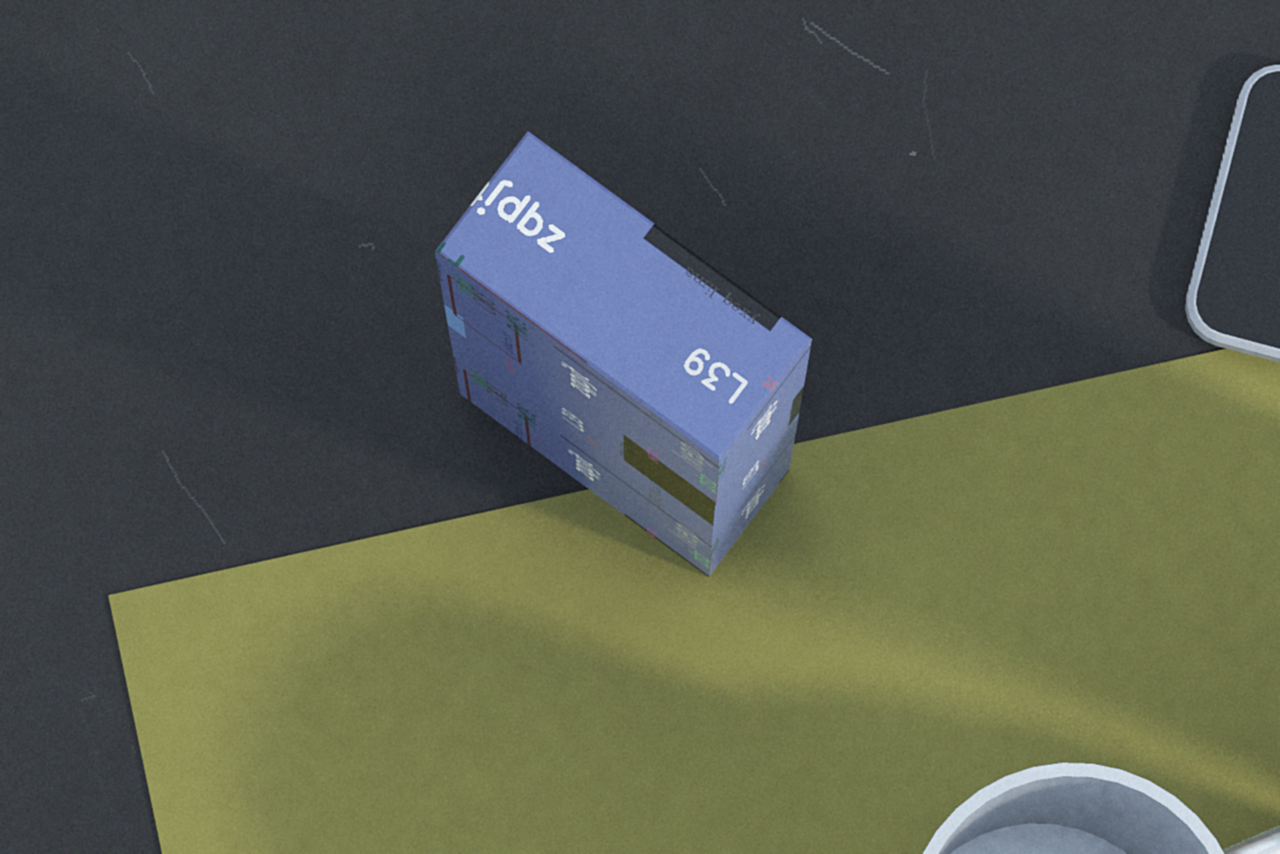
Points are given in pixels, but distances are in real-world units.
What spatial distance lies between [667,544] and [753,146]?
107 mm

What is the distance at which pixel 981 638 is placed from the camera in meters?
1.341

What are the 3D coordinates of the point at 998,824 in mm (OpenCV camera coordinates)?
(89, 99, 1314)

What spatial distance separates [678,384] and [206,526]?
213 mm

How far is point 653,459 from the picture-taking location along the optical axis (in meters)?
1.233

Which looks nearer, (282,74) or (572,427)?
(572,427)

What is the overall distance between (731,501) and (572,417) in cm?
4.3

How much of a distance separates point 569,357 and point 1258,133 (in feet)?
0.825

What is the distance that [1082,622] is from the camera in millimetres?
1342

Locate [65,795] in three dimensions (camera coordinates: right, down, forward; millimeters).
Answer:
(-145, 93, 1335)

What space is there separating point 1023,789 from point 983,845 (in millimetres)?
93

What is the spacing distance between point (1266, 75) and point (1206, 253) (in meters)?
0.049

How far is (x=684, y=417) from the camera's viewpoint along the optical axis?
3.848 feet

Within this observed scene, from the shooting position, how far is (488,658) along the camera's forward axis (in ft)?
4.397

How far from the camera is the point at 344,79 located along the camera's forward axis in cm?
136.8

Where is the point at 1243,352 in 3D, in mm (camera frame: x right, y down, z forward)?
(154, -19, 1352)

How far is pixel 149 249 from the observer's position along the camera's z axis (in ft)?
4.462

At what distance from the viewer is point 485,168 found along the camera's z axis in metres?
1.364

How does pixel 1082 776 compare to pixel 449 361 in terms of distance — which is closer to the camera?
pixel 1082 776

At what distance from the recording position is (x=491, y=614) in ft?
4.404
